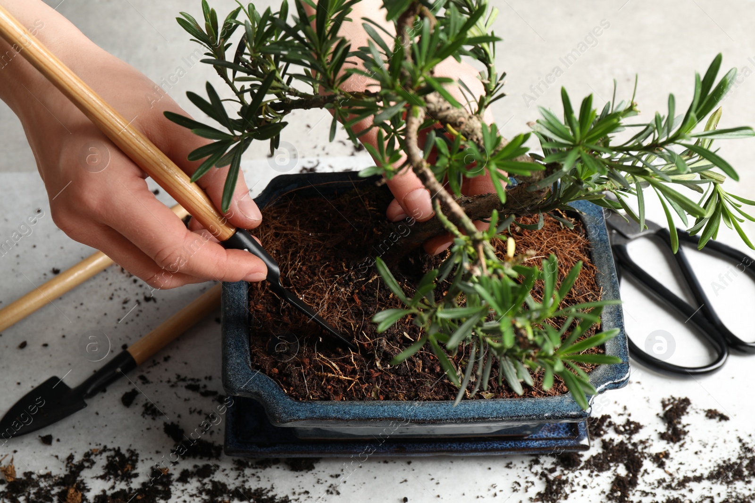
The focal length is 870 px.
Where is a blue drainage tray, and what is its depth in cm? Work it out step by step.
Pixel: (291, 445)
Endpoints: (225, 439), (587, 445)
Apparent span = sqrt((587 - 225)^2 + (445 - 439)^2) = 362 px
Actual span: about 20.3 cm
Depth = focal length * actual span / apparent span = 870 * 20.3 / 362 = 48.8 cm
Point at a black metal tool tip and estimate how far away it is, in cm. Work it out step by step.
Pixel: (276, 284)
Endpoints: (234, 233), (355, 352)
Apparent span = sqrt((355 - 234)^2 + (352 - 233)^2) = 170 px
Actual span: about 8.3 cm
Depth = focal length * actual span / apparent span = 870 * 8.3 / 170 = 42.5 cm
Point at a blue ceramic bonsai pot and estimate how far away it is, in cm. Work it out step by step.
Pixel: (391, 410)
Endpoints: (225, 371), (626, 368)
Apparent span = sqrt((626 - 225)^2 + (371 - 368)^2) = 401 px
Actual span: about 19.7 cm
Depth = focal length * actual span / apparent span = 870 * 19.7 / 401 = 42.7 cm
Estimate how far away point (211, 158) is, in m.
0.357
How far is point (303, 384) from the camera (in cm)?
42.6
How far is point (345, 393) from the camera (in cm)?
42.8
